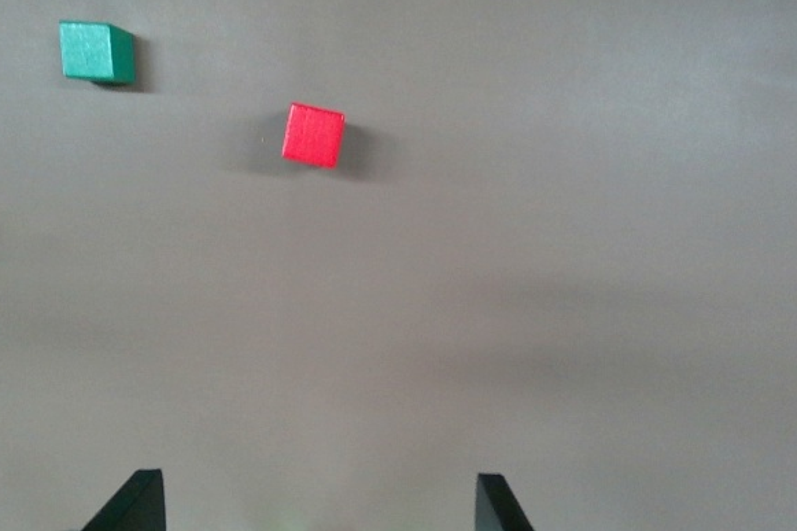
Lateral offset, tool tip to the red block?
Left by 30 mm
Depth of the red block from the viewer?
Approximately 504 mm
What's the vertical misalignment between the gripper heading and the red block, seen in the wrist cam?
Up by 166 mm
